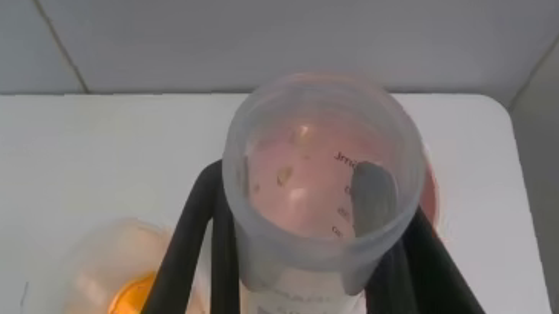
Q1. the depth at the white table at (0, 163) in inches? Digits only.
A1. 17.1

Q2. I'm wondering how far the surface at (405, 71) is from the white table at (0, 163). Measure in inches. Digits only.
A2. 14.4

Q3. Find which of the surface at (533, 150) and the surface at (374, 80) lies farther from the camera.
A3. surface at (533, 150)

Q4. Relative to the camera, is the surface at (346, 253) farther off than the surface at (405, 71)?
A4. No

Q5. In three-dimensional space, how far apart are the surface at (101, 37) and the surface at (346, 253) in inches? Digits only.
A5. 14.6

